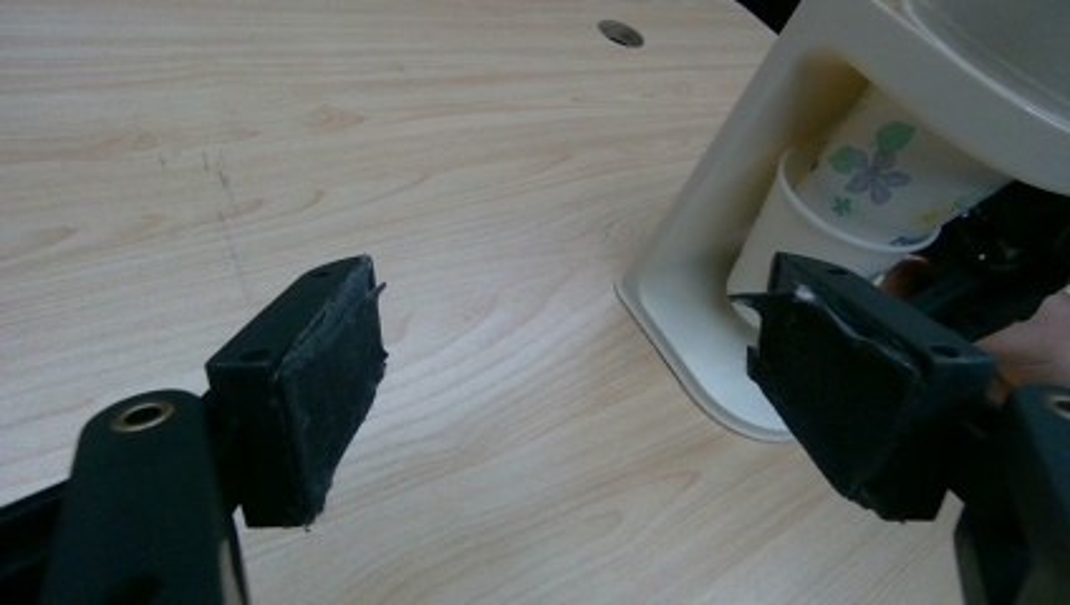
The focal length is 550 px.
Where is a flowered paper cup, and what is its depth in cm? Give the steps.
Location: (889, 182)
Edge pixels: (829, 140), (946, 219)
Apparent size = √((946 − 829)² + (219 − 140)²) = 141 px
Actual size ≈ 5.5 cm
Depth = focal length × actual size / apparent size = 550 × 5.5 / 141 = 21.5 cm
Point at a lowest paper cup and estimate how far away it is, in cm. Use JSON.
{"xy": [788, 230], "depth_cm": 25.4}
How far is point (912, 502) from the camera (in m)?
0.078
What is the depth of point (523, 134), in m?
0.403
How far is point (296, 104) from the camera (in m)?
0.355
